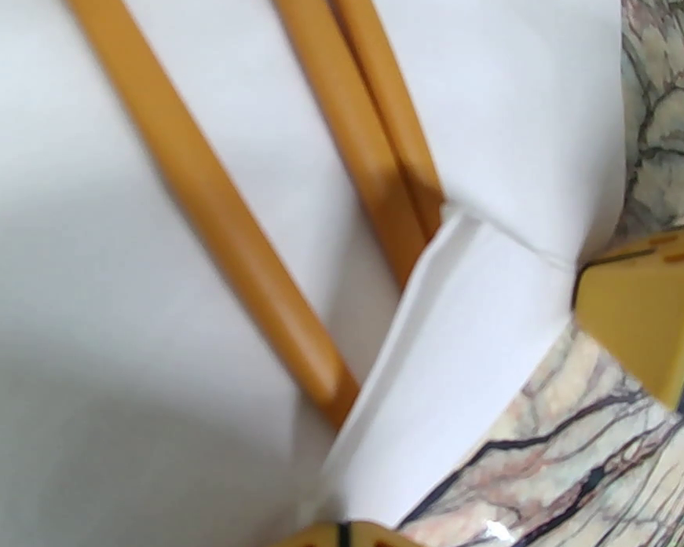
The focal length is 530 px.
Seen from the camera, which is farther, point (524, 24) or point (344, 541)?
point (524, 24)

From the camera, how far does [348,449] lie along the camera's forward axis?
0.292 feet

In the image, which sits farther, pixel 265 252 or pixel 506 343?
pixel 506 343

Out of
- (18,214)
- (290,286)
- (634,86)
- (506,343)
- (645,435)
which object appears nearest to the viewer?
(18,214)

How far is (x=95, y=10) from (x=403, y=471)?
0.318 ft

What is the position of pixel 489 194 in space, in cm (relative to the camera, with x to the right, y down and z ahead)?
(3.1, -1.7, 10.9)

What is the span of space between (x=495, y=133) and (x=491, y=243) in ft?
0.083

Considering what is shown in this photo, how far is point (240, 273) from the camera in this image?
76 millimetres

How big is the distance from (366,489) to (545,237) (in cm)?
7.2

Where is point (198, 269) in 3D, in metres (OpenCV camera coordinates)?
(-0.021, -0.001, 0.075)

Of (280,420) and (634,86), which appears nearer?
(280,420)

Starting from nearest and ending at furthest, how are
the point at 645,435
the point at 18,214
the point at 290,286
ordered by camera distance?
the point at 18,214
the point at 290,286
the point at 645,435

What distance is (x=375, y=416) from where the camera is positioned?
0.092m

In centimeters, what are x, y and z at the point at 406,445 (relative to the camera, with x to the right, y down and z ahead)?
(1.2, 3.3, 9.8)

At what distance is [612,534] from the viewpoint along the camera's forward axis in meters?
0.178

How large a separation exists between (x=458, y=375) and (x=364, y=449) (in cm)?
2.6

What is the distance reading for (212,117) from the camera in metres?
0.074

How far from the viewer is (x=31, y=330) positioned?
62 millimetres

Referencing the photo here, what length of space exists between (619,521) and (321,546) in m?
0.168

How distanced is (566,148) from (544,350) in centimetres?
5.3

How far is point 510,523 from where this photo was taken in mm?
127

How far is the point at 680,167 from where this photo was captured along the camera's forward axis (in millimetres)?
184

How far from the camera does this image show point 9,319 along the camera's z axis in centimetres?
6.0
